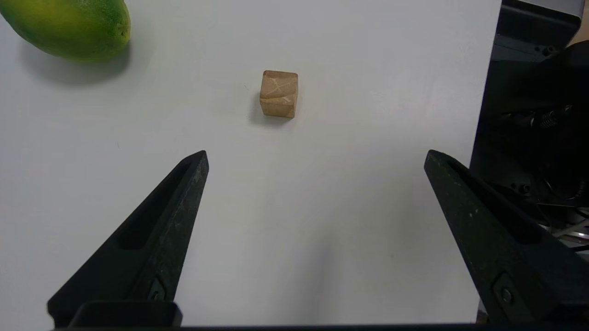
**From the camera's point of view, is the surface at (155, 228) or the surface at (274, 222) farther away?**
The surface at (274, 222)

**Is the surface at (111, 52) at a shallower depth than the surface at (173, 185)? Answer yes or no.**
No

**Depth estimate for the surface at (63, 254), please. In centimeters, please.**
22.0 cm

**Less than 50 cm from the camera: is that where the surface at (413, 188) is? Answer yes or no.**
Yes

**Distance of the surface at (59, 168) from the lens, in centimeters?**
23.2 cm

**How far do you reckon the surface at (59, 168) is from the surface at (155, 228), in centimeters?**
21.3 cm

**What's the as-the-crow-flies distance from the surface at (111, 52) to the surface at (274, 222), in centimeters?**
17.8 cm

